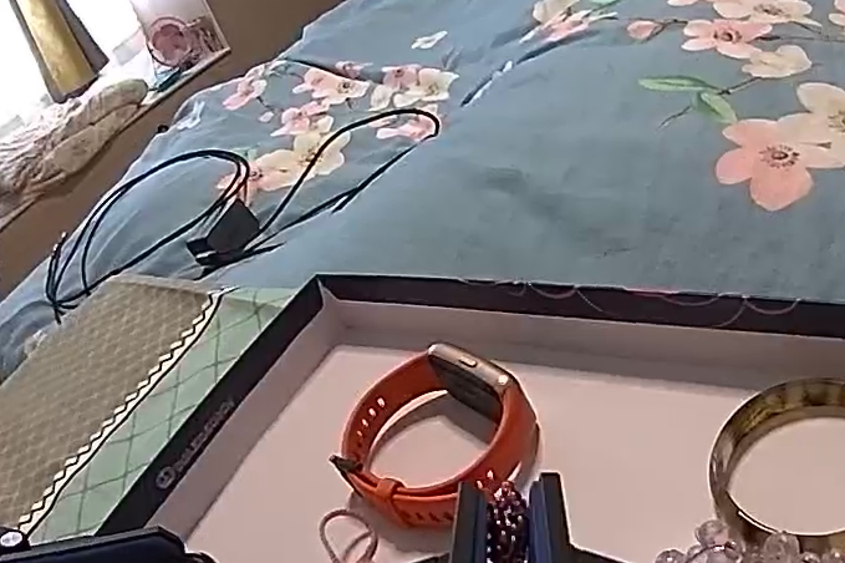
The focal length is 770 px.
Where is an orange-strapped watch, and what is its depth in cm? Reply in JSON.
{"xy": [451, 374], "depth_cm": 26.8}
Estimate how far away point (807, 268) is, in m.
0.380
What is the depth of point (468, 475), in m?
0.231
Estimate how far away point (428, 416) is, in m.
0.284
